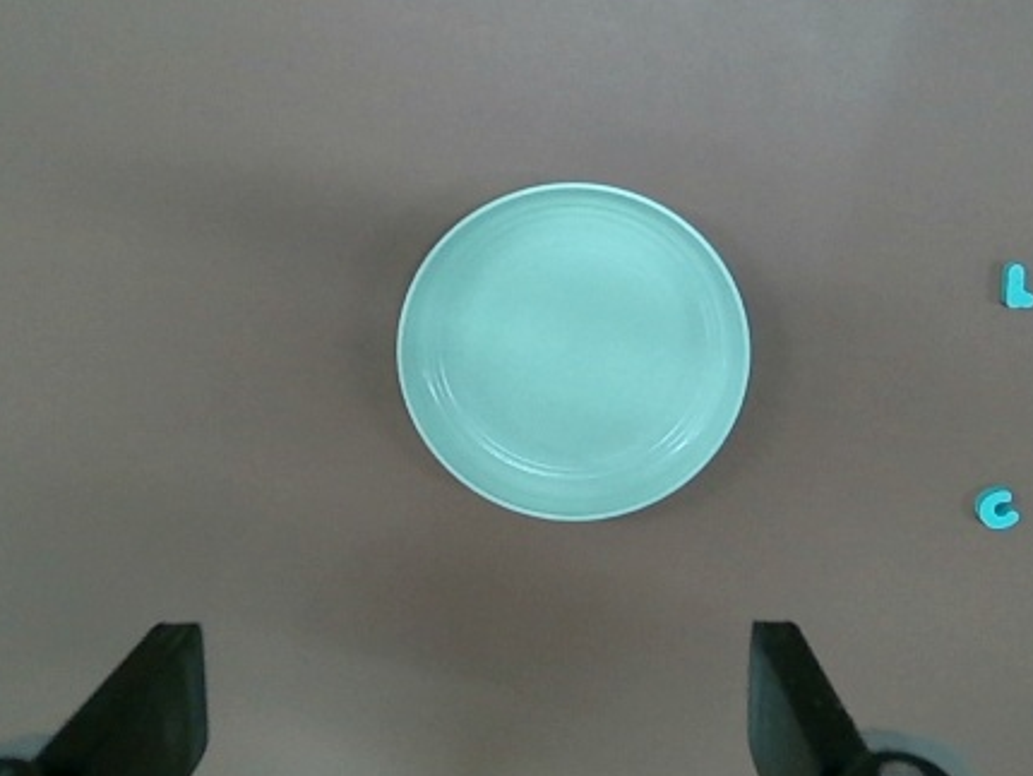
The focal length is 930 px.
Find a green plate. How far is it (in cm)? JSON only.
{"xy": [570, 330], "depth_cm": 54.1}
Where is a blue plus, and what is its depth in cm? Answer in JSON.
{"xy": [993, 508], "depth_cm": 55.6}
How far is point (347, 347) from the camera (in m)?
0.551
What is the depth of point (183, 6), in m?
0.512
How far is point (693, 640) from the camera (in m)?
0.585
